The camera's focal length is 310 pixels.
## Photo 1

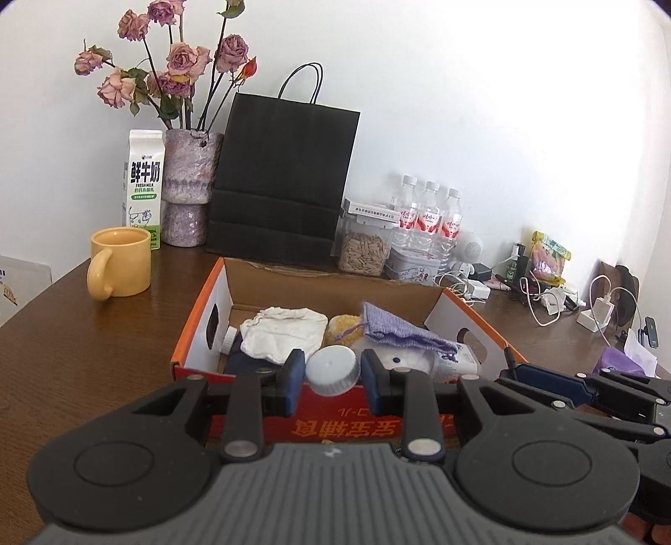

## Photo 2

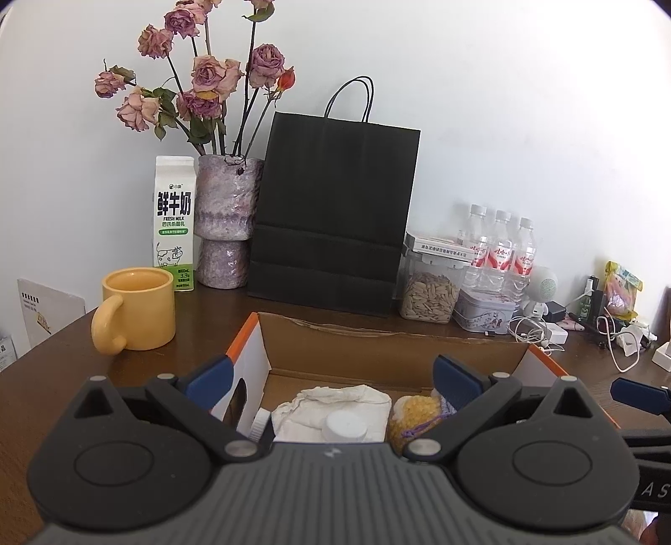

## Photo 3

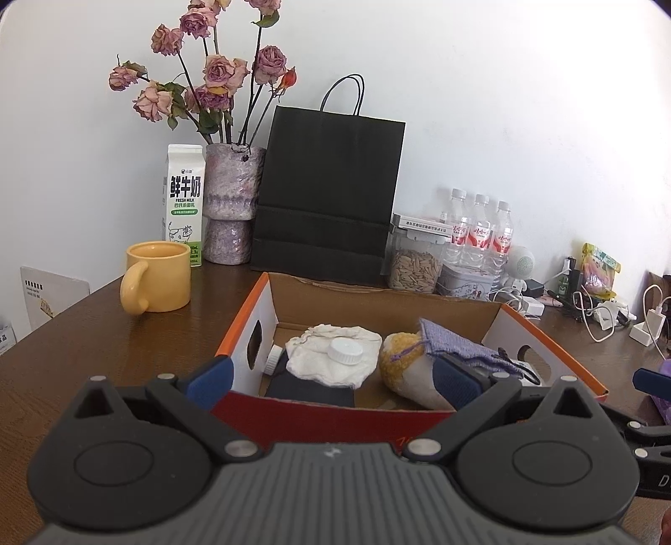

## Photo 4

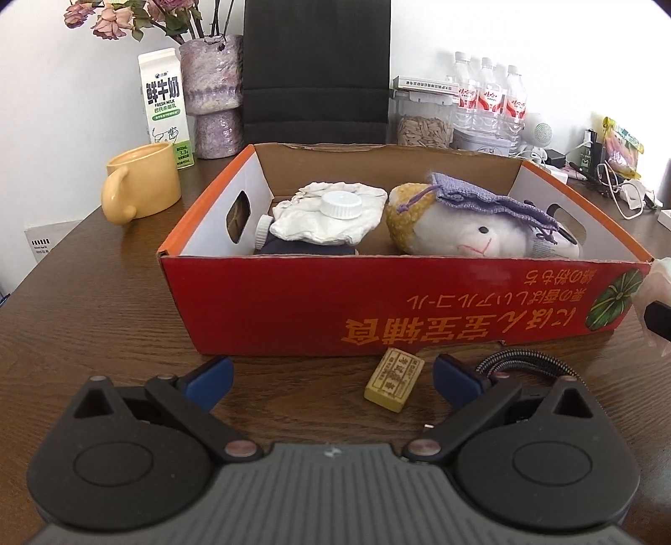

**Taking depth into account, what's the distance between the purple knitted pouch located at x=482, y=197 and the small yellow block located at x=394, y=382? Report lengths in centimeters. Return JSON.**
{"answer_cm": 12.6}

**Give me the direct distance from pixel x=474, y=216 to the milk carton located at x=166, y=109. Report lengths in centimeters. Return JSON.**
{"answer_cm": 50.2}

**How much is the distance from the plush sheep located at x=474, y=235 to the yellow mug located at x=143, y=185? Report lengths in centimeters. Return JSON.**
{"answer_cm": 34.6}

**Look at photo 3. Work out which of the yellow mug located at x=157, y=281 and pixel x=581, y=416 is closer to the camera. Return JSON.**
{"answer": "pixel x=581, y=416"}

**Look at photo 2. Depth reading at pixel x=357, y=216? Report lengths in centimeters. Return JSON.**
{"answer_cm": 49.9}

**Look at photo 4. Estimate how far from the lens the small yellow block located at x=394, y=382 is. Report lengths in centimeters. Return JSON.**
{"answer_cm": 14.7}

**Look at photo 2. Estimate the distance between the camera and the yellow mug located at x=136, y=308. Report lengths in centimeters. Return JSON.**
{"answer_cm": 29.2}

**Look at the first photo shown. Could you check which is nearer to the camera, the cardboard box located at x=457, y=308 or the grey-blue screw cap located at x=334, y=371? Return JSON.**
{"answer": "grey-blue screw cap"}

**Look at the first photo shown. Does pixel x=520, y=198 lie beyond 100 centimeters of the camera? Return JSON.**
{"answer": false}

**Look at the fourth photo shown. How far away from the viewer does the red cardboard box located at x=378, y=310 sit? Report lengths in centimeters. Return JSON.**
{"answer_cm": 14.7}

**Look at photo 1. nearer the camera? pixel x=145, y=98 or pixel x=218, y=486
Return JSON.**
{"answer": "pixel x=218, y=486"}

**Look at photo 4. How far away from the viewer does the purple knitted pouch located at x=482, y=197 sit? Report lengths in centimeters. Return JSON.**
{"answer_cm": 17.9}

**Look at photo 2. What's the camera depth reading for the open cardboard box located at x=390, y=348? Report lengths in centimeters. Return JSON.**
{"answer_cm": 31.4}

